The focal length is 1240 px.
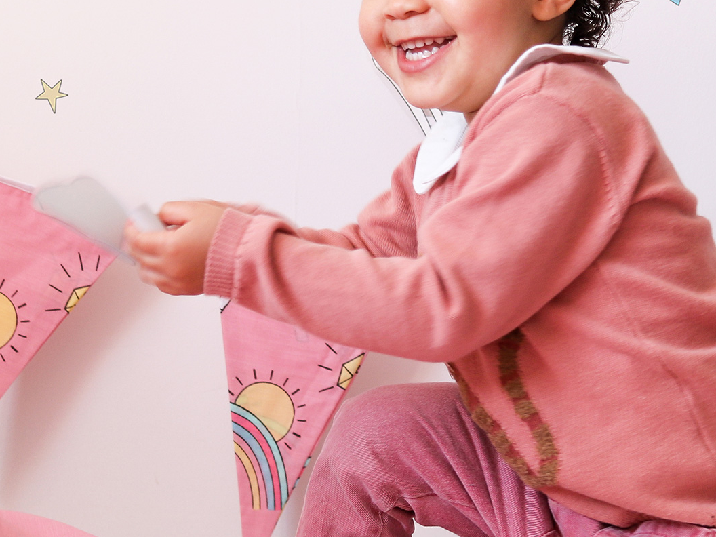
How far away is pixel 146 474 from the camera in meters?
1.70

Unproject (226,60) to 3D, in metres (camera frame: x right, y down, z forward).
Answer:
(-0.17, -0.26, 1.66)

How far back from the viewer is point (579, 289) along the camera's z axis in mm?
1031

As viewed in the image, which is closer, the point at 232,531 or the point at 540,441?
the point at 540,441

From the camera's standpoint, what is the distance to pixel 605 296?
1.02m

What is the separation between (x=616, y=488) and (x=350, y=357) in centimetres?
57

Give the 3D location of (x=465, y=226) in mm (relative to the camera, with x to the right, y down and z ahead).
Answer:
(85, -32, 977)

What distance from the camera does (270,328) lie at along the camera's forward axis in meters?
1.55

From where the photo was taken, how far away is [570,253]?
1002mm

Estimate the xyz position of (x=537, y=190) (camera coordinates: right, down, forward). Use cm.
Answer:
(14, -6, 98)

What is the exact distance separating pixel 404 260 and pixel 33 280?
2.46ft

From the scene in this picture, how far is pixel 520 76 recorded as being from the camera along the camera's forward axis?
1050 mm

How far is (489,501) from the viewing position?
1128 millimetres

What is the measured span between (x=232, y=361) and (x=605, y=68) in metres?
0.66

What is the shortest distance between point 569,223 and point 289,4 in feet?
2.52

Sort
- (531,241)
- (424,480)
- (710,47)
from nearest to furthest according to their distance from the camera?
(531,241)
(424,480)
(710,47)

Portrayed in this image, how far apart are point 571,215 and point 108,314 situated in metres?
0.87

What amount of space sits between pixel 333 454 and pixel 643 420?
0.31 m

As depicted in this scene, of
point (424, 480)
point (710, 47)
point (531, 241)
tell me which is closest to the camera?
point (531, 241)

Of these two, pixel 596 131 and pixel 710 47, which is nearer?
pixel 596 131

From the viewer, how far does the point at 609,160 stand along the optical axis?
1003mm

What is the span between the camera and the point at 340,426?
1.19 meters
